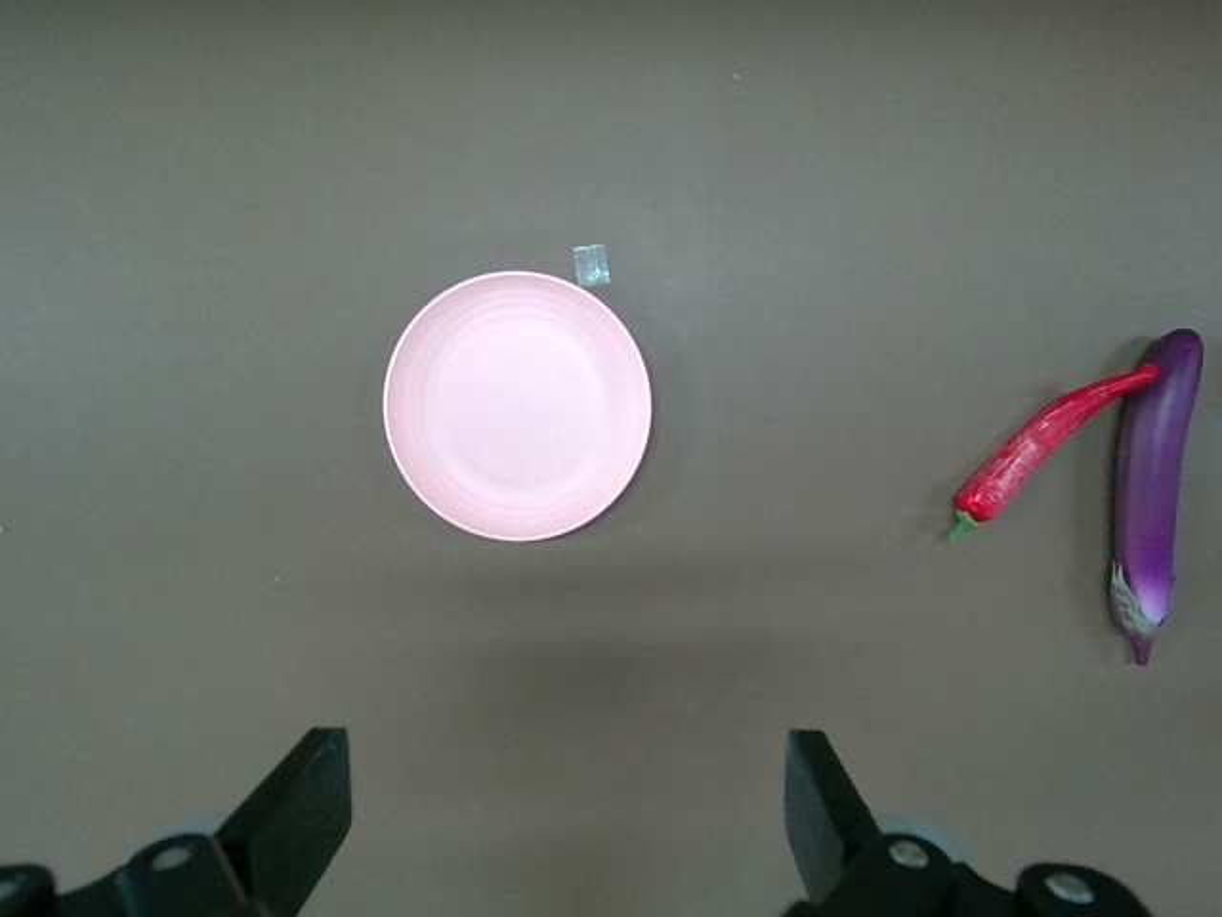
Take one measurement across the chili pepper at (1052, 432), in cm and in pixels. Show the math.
True size ≈ 15.1 cm
Opposite edges: (957, 515), (1120, 374)
Size in pixels = √((1120 - 957)² + (515 - 374)²) = 216 px
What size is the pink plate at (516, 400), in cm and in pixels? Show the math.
True size ≈ 19.6 cm
Opposite edges: (517, 272), (517, 539)
Size in pixels = 539 - 272 = 267 px
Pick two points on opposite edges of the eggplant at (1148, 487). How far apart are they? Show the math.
True size ≈ 22.9 cm
Opposite edges: (1129, 639), (1169, 332)
Size in pixels = √((1169 - 1129)² + (639 - 332)²) = 310 px
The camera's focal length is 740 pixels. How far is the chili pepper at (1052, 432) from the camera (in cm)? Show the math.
Distance from the camera = focal length × true size / size in pixels = 740 × 15.1 / 216 = 51.7 cm
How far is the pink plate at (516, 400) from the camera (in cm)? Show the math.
Distance from the camera = focal length × true size / size in pixels = 740 × 19.6 / 267 = 54.3 cm
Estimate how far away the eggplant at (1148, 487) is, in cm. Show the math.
Distance from the camera = focal length × true size / size in pixels = 740 × 22.9 / 310 = 54.7 cm
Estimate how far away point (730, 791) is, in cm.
58.9
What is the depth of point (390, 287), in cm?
55.9
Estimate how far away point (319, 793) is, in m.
0.136
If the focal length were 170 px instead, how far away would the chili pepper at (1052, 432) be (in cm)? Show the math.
Distance from the camera = focal length × true size / size in pixels = 170 × 15.1 / 216 = 11.9 cm
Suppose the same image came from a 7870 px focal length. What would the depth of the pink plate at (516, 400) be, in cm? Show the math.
Distance from the camera = focal length × true size / size in pixels = 7870 × 19.6 / 267 = 577.7 cm
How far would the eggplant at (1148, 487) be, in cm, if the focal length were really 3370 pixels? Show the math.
Distance from the camera = focal length × true size / size in pixels = 3370 × 22.9 / 310 = 248.9 cm
